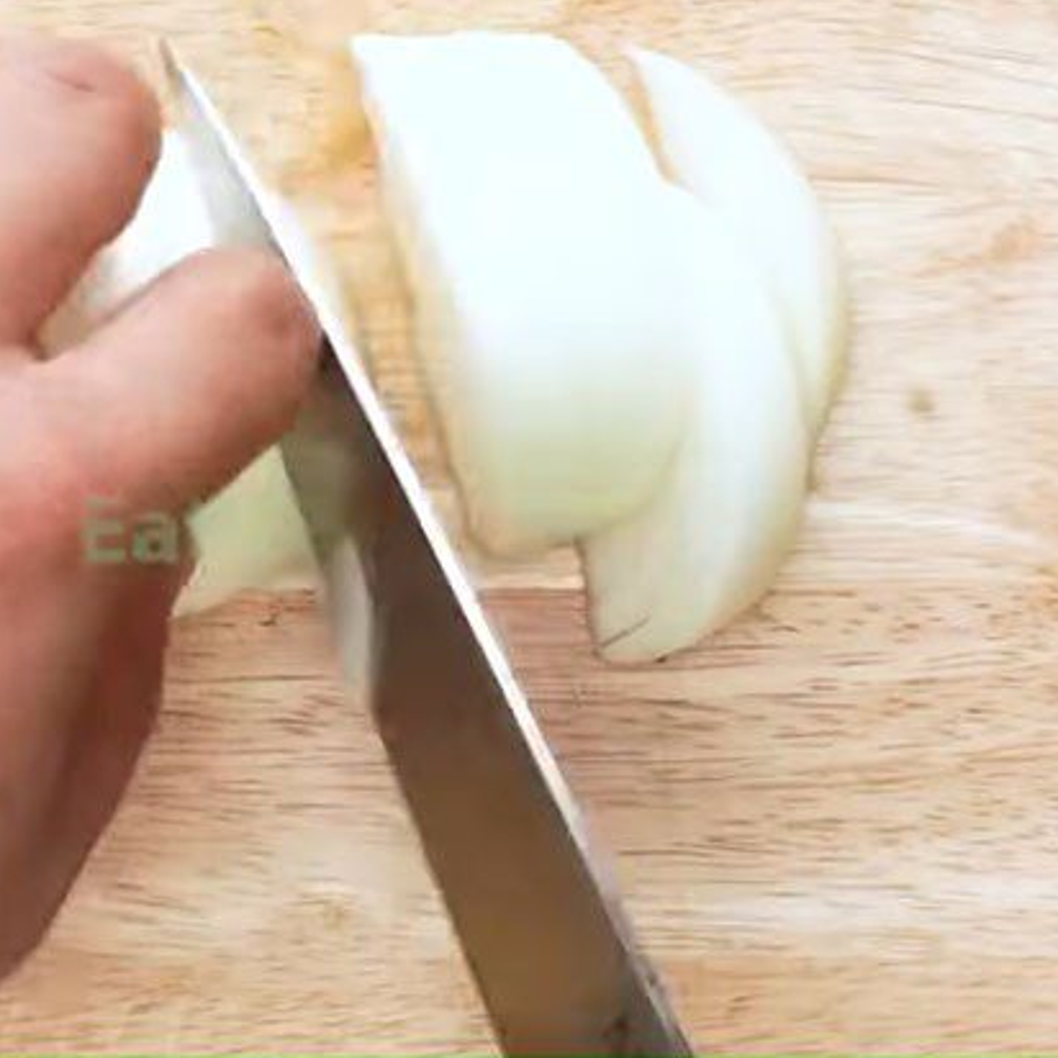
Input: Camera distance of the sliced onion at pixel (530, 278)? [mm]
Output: I'd estimate 469 mm.
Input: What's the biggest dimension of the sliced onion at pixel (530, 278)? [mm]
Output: Maybe 70 mm.
